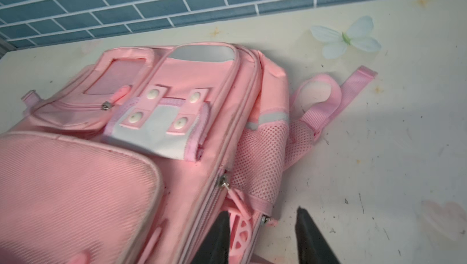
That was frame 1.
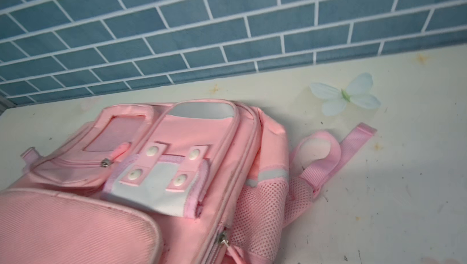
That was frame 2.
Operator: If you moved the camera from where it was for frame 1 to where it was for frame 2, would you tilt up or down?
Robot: Up.
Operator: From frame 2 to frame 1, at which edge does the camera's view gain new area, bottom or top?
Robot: Bottom.
